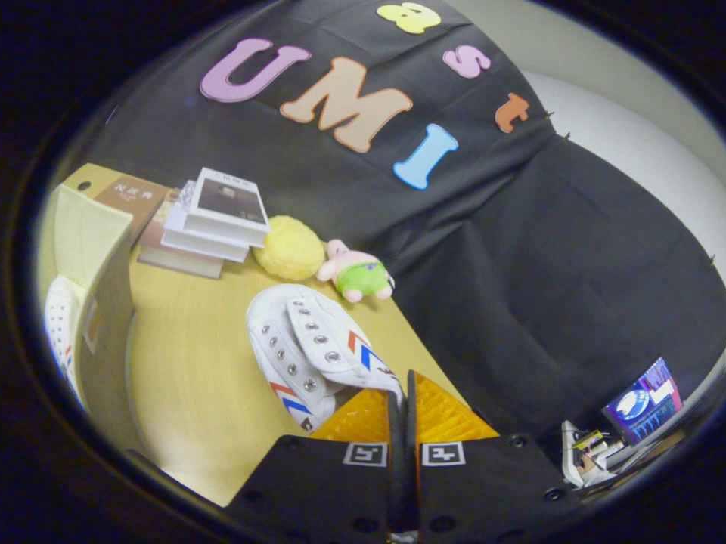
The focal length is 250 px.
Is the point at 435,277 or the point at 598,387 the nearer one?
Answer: the point at 598,387
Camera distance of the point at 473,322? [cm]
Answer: roughly 92.3 centimeters
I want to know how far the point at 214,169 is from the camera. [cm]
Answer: roughly 63.6 centimeters
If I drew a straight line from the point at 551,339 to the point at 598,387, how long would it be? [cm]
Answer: roughly 31.4 centimeters
